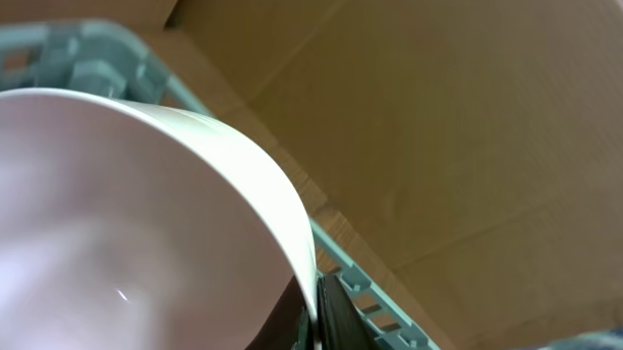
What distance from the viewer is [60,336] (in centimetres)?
12.5

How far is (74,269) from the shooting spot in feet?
0.423

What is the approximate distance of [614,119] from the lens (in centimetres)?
36.6

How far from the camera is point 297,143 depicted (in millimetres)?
529

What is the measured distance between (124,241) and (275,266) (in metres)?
0.063

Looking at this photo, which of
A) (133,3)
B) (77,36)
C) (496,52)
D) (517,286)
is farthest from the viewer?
(517,286)

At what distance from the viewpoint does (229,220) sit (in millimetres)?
133

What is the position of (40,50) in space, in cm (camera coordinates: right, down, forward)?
(-20.3, -9.3, 24.4)

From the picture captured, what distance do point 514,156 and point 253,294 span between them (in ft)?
1.336

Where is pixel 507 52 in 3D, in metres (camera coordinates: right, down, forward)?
(0.227, -0.142, 0.376)

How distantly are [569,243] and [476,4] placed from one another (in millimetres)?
331

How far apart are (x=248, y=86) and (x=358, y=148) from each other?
0.199 meters

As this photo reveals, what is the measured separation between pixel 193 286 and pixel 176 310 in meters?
0.013

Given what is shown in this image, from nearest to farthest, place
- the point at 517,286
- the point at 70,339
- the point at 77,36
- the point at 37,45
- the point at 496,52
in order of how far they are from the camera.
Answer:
the point at 70,339 → the point at 37,45 → the point at 77,36 → the point at 496,52 → the point at 517,286

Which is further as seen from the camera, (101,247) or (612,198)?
(612,198)

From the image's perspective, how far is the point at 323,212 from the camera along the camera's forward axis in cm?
52.7

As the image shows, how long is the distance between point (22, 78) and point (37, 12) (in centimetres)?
15.6

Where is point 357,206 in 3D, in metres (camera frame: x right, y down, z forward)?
(0.074, 0.050, 0.532)

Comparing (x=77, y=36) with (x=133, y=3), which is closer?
(x=77, y=36)

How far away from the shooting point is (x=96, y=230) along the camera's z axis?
0.130 metres

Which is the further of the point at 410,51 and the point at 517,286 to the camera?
the point at 517,286

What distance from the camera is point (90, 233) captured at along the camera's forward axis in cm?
13.0

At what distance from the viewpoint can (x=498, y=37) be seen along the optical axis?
374 millimetres
